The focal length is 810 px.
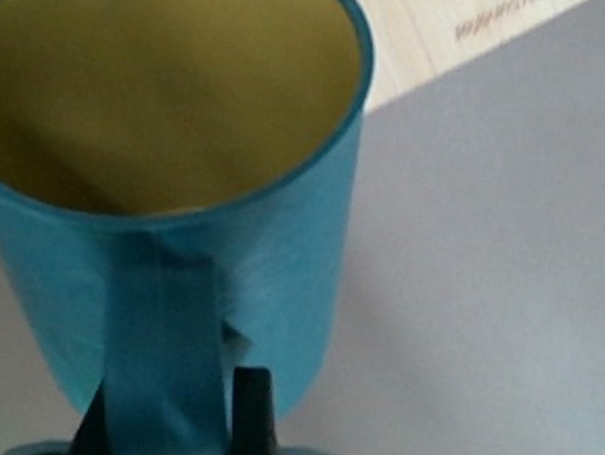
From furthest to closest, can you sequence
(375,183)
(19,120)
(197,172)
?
(375,183)
(197,172)
(19,120)

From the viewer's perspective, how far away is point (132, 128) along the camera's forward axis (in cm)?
19.0

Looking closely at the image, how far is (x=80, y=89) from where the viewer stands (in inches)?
7.01

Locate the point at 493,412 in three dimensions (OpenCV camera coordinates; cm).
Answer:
(17.9, 17.3, 81.3)

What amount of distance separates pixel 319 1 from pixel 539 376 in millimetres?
700

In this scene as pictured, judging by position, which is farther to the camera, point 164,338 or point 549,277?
point 549,277

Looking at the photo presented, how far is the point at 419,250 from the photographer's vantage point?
669 millimetres

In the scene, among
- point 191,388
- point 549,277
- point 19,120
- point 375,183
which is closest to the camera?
point 191,388

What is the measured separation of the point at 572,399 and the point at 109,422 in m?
0.78

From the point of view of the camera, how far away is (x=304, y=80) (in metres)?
0.17

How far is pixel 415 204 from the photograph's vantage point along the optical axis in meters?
0.64

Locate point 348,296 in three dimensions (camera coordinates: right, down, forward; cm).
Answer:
(3.6, 5.5, 68.0)

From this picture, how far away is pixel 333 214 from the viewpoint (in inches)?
5.78

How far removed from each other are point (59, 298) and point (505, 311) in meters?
0.64

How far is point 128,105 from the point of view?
0.19 m

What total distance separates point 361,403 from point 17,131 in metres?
0.63

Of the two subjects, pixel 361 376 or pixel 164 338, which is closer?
pixel 164 338

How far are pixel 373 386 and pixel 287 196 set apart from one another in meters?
0.65

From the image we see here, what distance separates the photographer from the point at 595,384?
0.82 metres

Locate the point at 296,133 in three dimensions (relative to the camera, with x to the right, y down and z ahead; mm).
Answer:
(-2, -21, 180)

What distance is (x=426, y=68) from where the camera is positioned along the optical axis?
553mm

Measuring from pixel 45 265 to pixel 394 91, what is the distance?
453 mm

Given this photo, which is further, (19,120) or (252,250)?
(19,120)
